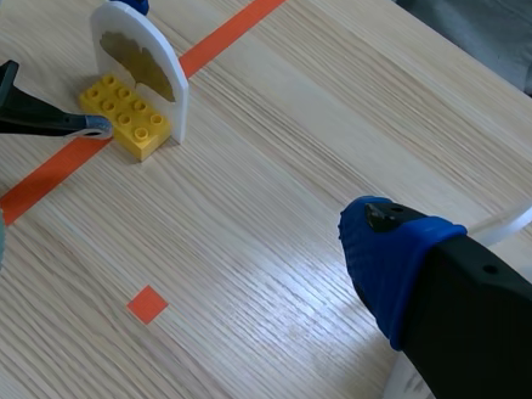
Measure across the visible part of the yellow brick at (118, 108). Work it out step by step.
True size ≈ 6.6 cm
Edges: (93, 86), (159, 145)
Size in pixels = sqrt((159 - 93)^2 + (145 - 86)^2) = 89 px
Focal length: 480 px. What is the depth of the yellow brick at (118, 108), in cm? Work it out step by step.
Depth = focal length * true size / size in pixels = 480 * 6.6 / 89 = 35.6 cm
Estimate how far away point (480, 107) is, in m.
0.46
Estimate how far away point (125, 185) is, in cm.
35.3
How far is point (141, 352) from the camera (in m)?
0.31
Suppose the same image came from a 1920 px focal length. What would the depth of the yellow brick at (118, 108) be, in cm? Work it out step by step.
Depth = focal length * true size / size in pixels = 1920 * 6.6 / 89 = 142.4 cm
